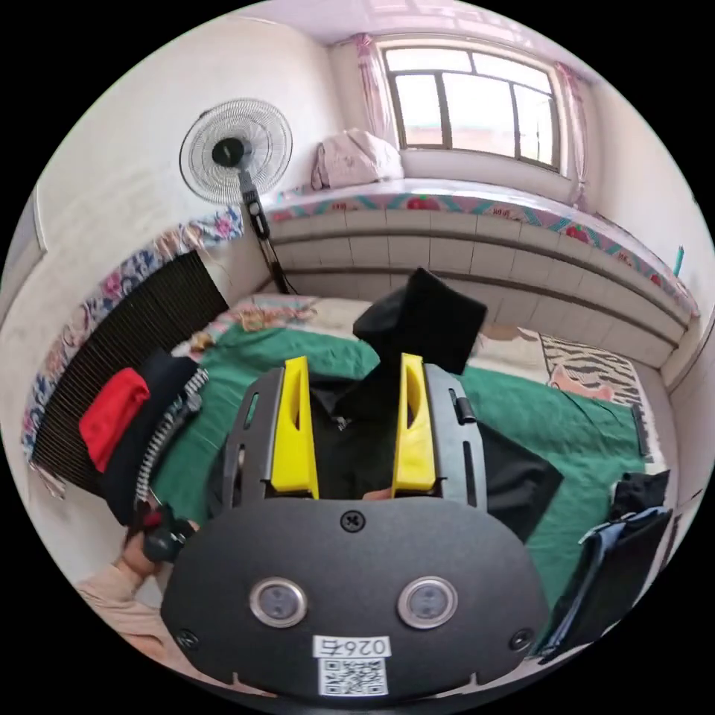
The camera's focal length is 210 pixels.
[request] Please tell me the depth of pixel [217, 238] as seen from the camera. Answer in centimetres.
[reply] Roughly 105.5 cm
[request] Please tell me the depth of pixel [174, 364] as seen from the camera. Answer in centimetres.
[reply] Roughly 62.5 cm
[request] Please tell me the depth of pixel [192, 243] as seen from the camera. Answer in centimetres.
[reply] Roughly 89.5 cm
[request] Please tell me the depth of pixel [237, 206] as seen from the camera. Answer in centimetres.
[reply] Roughly 108.8 cm
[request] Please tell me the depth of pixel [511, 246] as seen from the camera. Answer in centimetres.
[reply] Roughly 93.7 cm
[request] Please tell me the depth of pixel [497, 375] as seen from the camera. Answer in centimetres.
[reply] Roughly 62.1 cm
